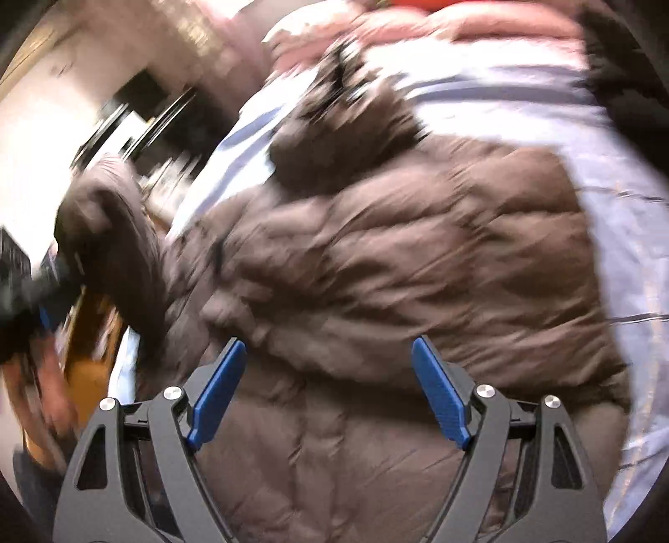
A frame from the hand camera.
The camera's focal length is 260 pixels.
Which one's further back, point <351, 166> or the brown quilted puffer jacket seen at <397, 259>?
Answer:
point <351, 166>
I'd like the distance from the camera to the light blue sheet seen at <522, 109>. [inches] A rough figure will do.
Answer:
12
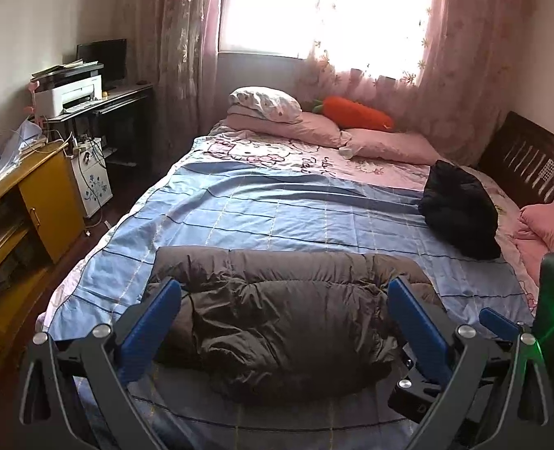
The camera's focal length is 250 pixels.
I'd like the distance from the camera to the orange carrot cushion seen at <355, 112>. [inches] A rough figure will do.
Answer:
63
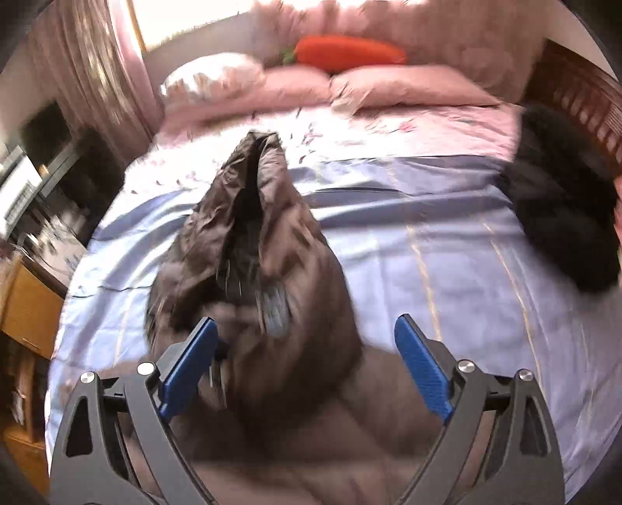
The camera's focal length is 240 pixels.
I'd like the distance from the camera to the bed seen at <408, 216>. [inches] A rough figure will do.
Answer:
16
